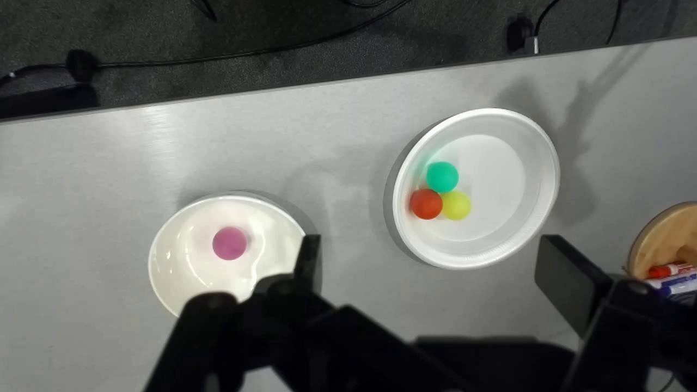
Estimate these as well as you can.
The estimated width of the green ball at (442, 177) is 0.04 m.
Width-wise, the pink ball at (230, 243) comes in at 0.04 m.
The green ball at (442, 177) and the white plate at (493, 188) are 0.09 m apart.
